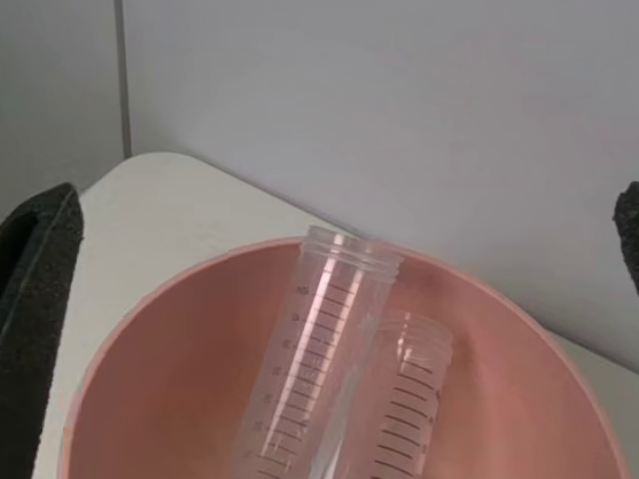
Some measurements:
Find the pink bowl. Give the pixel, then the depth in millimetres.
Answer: (x=140, y=419), 226mm
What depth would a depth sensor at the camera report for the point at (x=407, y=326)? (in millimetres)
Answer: about 249mm
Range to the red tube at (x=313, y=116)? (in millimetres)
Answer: I don't see any red tube in this image.
